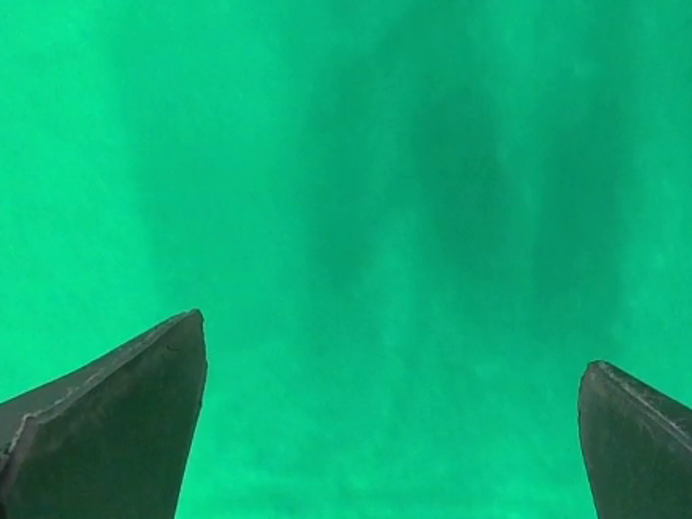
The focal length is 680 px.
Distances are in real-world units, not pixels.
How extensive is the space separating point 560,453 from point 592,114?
100mm

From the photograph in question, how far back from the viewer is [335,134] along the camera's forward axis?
0.20m

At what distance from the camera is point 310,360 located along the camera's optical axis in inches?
8.67

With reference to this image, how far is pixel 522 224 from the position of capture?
19.0 centimetres

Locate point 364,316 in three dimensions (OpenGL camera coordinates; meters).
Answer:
(0.006, -0.018, -0.211)

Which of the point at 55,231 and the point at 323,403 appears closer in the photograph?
the point at 323,403

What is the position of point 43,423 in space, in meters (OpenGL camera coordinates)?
(-0.041, -0.023, -0.095)

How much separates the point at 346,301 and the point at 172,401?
0.285 feet

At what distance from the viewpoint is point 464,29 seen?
0.18 metres

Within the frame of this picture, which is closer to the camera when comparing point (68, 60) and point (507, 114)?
point (507, 114)

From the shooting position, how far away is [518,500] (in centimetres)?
20.6

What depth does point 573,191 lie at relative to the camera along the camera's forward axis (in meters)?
0.18

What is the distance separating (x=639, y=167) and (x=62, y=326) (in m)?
0.20

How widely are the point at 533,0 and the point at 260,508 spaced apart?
0.608ft

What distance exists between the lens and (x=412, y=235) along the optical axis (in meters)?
0.20

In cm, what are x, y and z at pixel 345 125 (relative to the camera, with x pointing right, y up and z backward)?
(0.0, 3.9, -20.1)

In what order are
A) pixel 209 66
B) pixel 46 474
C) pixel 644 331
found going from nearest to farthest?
pixel 46 474 < pixel 644 331 < pixel 209 66

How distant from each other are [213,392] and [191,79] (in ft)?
0.34

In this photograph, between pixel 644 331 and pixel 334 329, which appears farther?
pixel 334 329

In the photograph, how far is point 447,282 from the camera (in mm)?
200

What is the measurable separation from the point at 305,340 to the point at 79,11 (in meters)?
0.12

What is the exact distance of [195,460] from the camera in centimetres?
24.4

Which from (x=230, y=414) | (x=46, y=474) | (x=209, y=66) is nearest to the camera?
(x=46, y=474)
